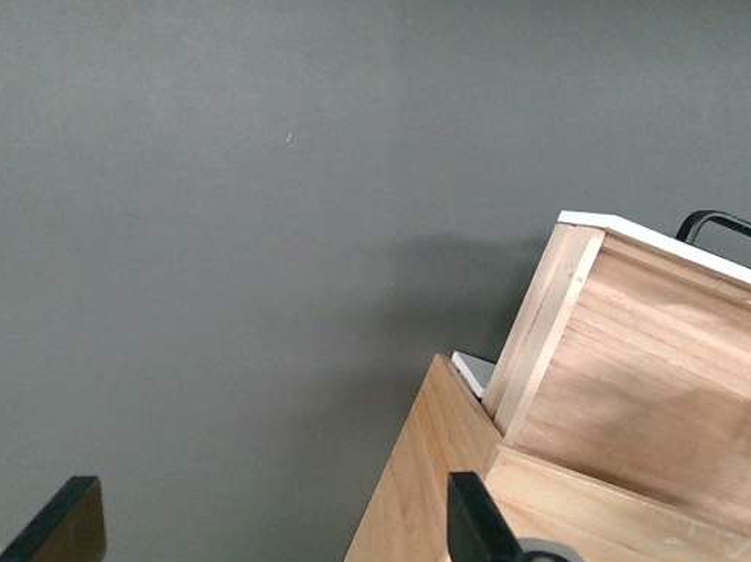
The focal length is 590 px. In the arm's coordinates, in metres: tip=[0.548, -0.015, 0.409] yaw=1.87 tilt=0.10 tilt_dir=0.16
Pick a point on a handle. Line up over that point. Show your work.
Handle: pixel (735, 223)
Where the gripper would land: (310, 274)
Offset right in the picture ≈ 0.308 m
Offset up in the picture ≈ 0.055 m
Picture right, in the arm's axes = (cos(yaw), sin(yaw)) = (cos(1.87), sin(1.87)) = (-0.295, 0.956)
Picture up, in the arm's axes = (-sin(yaw), cos(yaw)) = (-0.956, -0.295)
Move = offset right · picture right + offset up · picture up = 0.308 · (-0.295, 0.956) + 0.055 · (-0.956, -0.295) = (-0.143, 0.278) m
New position = tip + move = (0.548, -0.015) + (-0.143, 0.278) = (0.405, 0.263) m
Distance to move = √((-0.143)² + 0.278²) = 0.313 m
Lined up to begin with (within 0.02 m)? 0.313 ≥ 0.02, so no
